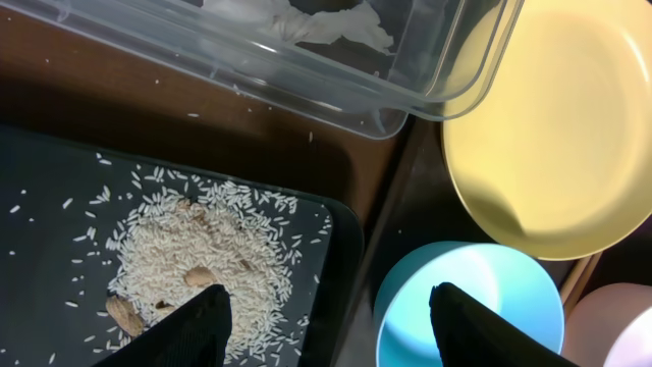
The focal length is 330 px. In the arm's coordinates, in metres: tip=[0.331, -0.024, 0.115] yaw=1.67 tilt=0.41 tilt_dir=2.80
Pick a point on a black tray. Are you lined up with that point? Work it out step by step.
Black tray: pixel (39, 325)
Going straight down, the gripper lands at: (293, 219)
Gap right in the image: about -0.152 m
Gap up in the image: about -0.061 m
Image right, in the arm's axes = (cos(yaw), sin(yaw)) = (cos(1.67), sin(1.67)) = (-0.099, 0.995)
Image up, in the arm's axes = (-sin(yaw), cos(yaw)) = (-0.995, -0.099)
Move = gap right * image right + gap up * image up = -0.152 * (-0.099, 0.995) + (-0.061) * (-0.995, -0.099) = (0.076, -0.145) m
Target = tip + move = (0.331, -0.024) + (0.076, -0.145) = (0.407, -0.169) m
Distance to move = sqrt(0.076^2 + (-0.145)^2) = 0.164 m
Lined up (within 0.02 m)? 0.164 >= 0.02, so no
